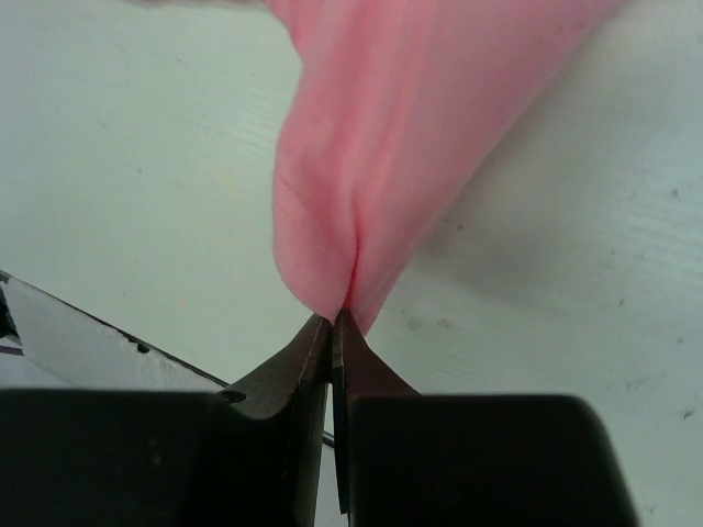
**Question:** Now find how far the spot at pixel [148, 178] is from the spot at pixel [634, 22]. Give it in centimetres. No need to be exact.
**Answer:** Approx. 23 centimetres.

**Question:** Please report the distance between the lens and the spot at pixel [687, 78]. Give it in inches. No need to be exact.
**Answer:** Approx. 5 inches.

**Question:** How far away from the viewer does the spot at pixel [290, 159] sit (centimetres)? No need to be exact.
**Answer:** Approx. 19 centimetres.

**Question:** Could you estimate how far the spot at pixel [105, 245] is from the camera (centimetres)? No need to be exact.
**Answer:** Approx. 29 centimetres.

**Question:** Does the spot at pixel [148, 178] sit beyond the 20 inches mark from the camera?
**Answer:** No.

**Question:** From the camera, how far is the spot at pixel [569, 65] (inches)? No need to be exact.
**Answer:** Approx. 5 inches.

